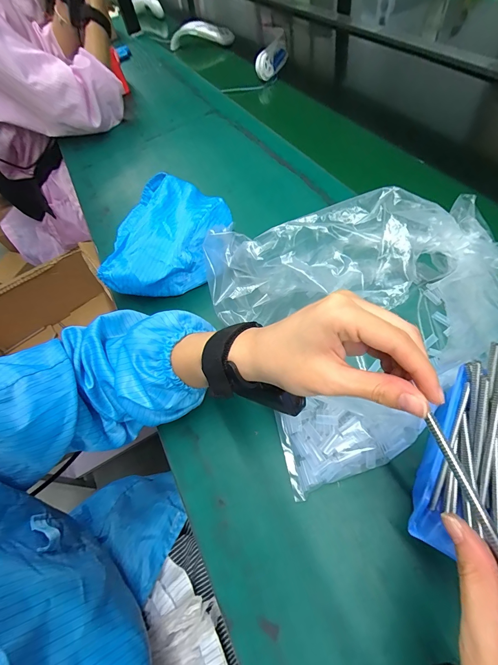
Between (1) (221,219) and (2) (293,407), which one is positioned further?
(1) (221,219)

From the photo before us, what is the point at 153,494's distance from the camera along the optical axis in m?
0.438

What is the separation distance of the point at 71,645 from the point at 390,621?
218 millimetres

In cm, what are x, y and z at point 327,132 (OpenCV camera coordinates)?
(22.1, -56.3, 87.4)

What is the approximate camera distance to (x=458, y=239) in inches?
11.46

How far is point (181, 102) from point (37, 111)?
309mm

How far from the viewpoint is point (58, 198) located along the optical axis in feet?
2.876

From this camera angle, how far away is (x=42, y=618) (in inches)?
7.32

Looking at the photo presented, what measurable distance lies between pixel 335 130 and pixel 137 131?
1.756ft

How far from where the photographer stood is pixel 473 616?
0.484 feet

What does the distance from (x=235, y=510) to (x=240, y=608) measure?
6.7 centimetres

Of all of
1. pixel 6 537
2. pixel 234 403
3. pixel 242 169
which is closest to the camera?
pixel 6 537

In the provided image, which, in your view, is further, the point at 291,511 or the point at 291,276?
the point at 291,276

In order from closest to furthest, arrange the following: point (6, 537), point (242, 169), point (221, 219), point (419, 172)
point (6, 537)
point (221, 219)
point (242, 169)
point (419, 172)

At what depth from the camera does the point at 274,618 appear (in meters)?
0.238

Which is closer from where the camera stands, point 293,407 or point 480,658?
point 480,658

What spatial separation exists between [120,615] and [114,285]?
33.2 centimetres

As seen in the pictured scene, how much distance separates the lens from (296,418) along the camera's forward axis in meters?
0.295

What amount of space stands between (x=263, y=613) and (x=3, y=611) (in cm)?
17.4

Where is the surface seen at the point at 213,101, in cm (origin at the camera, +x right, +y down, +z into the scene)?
(-7.9, -51.2, 68.7)

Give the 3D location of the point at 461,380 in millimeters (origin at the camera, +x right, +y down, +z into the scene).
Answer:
(168, 37, 244)

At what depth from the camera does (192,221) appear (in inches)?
15.26

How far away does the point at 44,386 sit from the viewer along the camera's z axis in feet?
0.816
